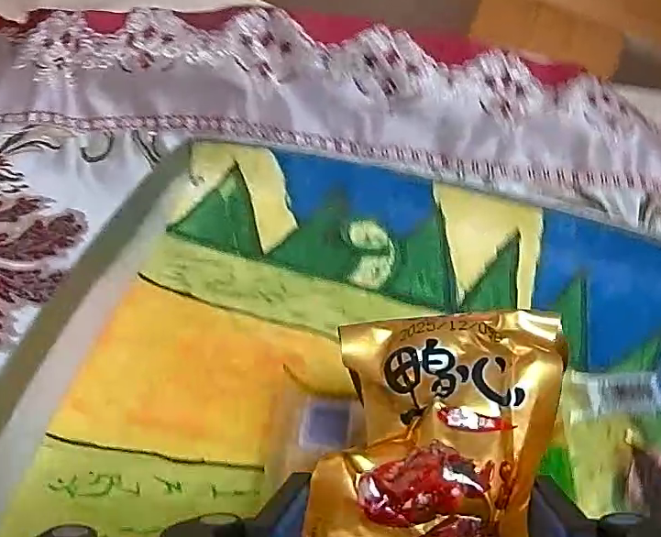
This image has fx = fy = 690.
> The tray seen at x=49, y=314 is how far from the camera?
Close to 21.9 cm.
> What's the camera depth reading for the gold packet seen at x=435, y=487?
It's 13.6 cm away.
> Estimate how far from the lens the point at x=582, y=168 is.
It's 38.0 cm away.
